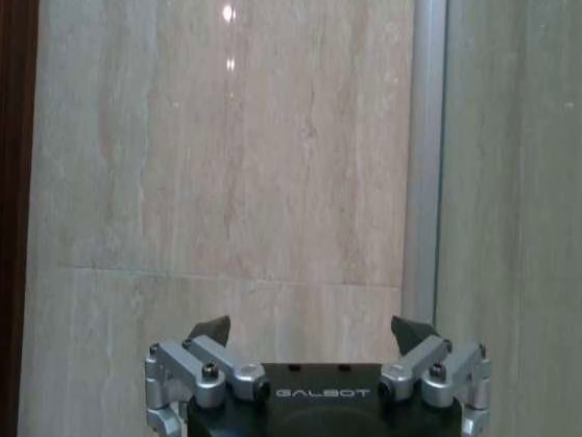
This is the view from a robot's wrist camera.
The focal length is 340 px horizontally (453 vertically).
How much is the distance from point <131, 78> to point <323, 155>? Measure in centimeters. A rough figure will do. ~27 cm
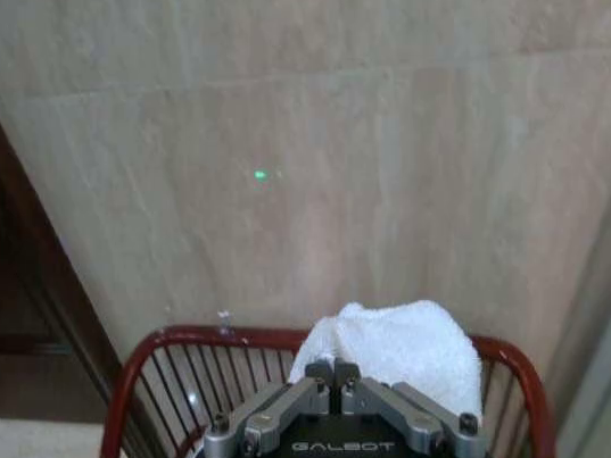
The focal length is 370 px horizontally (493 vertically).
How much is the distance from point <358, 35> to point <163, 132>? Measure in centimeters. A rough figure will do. ~17 cm
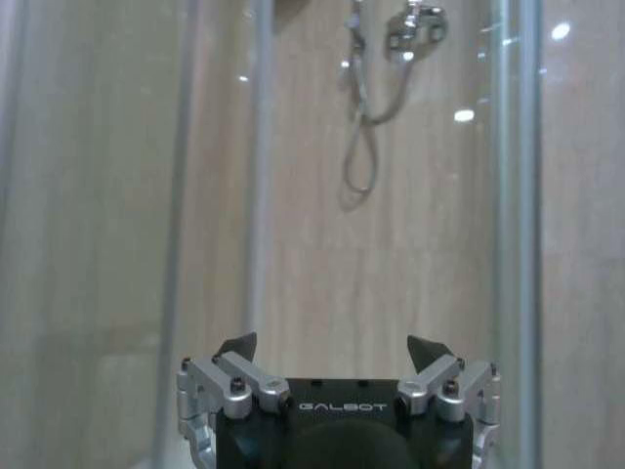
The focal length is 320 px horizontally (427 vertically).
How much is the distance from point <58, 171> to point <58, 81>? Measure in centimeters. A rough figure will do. ~13 cm
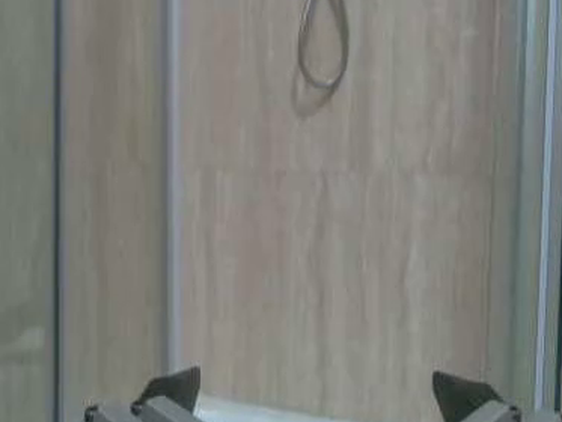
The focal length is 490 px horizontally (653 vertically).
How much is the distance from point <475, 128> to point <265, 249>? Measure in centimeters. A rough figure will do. ~55 cm
